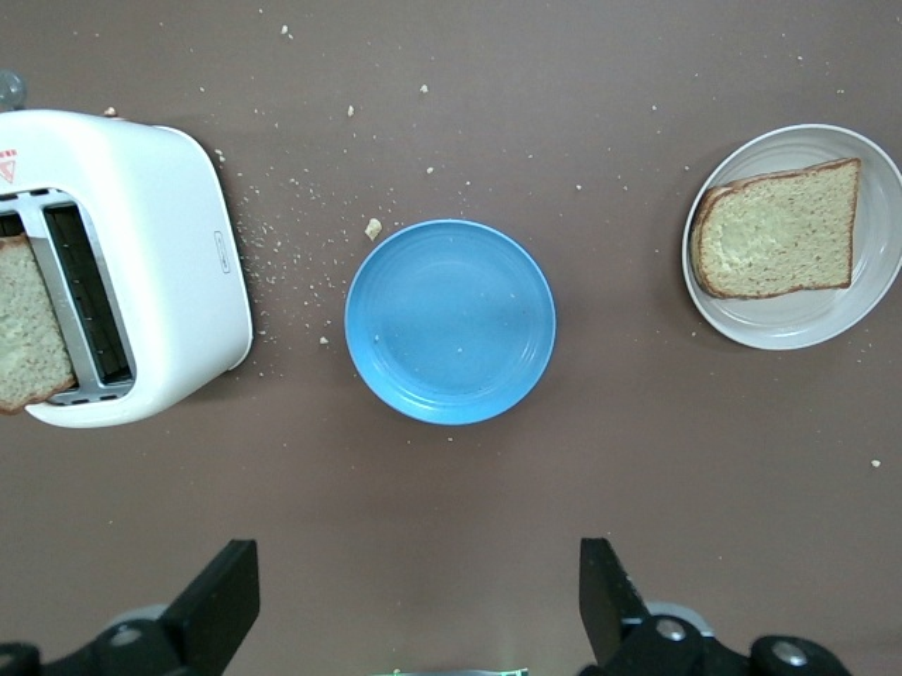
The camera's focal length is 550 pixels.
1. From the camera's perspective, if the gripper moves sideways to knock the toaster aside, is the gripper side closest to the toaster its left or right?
Left.
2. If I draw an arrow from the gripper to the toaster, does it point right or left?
Left.
